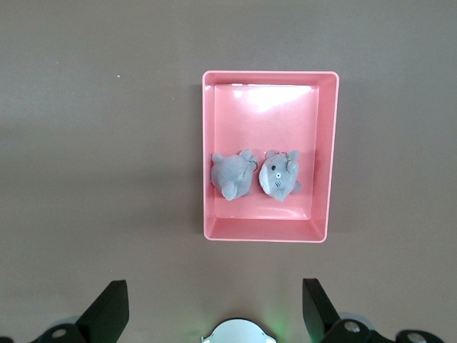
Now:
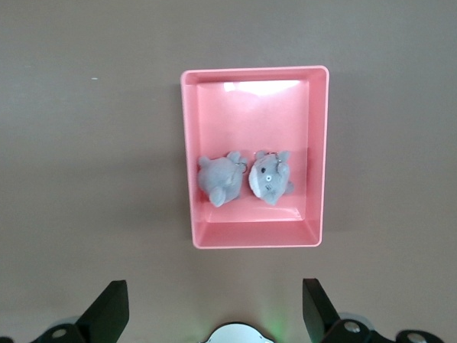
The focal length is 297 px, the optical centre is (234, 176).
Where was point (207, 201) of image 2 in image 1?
[218, 197]
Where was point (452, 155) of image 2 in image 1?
[452, 163]
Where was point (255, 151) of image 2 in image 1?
[266, 151]
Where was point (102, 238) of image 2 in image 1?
[114, 229]
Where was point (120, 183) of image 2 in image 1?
[135, 176]
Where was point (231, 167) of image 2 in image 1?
[243, 164]
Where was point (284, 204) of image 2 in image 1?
[291, 202]
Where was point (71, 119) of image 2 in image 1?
[93, 114]
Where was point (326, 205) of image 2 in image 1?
[331, 206]
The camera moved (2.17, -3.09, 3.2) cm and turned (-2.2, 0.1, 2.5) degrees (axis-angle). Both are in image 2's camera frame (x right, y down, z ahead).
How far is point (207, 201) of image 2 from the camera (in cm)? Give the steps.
Same point in image 1: (218, 197)
Lens distortion: small
Without the rotation = (218, 197) rotated by (2.2, -0.1, -2.5) degrees = (218, 186)
Shift in y = 186 - 201 = -15 px
Pixels from centre = 186 - 176 = 10 px
Depth = (focal length * move down - pixels from centre * move ahead) / shift = (297 * (-3.09) - 10 * 3.2) / (-15) = (-917.73 - 32) / (-15) = -949.73 / (-15) = 63.3 cm
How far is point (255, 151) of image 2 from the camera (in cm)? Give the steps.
Same point in image 1: (266, 151)
Lens distortion: small
Without the rotation = (266, 151) rotated by (2.2, -0.1, -2.5) degrees = (264, 138)
Shift in y = 138 - 151 = -13 px
Pixels from centre = 138 - 176 = -38 px
Depth = (focal length * move down - pixels from centre * move ahead) / shift = (297 * (-3.09) - (-38) * 3.2) / (-13) = (-917.73 - (-121.6)) / (-13) = -796.13 / (-13) = 61.2 cm
